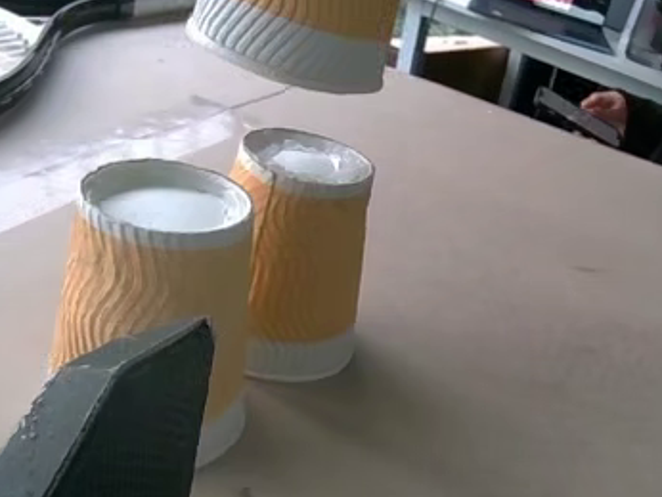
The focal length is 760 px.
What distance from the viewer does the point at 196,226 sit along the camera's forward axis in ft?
0.76

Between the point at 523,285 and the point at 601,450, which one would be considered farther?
the point at 523,285

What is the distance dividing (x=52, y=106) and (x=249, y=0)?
0.27 meters

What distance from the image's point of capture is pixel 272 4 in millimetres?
264

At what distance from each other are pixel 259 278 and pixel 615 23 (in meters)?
1.46

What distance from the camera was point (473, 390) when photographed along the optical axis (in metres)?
0.32

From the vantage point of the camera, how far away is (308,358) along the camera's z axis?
0.30 m

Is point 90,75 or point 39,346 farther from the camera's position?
point 90,75

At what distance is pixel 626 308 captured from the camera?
16.35 inches

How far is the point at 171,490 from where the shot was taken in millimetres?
84

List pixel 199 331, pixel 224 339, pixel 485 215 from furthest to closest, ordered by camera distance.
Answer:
1. pixel 485 215
2. pixel 224 339
3. pixel 199 331

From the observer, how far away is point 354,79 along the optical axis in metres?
0.28

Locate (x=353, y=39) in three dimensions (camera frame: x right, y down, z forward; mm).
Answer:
(8, -74, 272)

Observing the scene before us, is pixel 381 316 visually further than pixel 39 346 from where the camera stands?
Yes

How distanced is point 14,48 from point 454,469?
0.42 metres

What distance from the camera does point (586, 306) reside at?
408 mm

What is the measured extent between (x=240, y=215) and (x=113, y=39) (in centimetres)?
45.2

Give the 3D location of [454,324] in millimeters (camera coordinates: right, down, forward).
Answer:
(60, 37, 363)

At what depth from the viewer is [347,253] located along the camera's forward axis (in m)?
0.29

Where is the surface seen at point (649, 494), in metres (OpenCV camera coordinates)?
(0.124, 0.096, 0.279)

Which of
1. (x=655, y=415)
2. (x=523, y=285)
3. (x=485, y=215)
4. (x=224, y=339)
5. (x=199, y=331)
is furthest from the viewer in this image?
(x=485, y=215)

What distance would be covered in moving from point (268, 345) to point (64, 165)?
0.20 meters

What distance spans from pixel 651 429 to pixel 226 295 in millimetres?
203
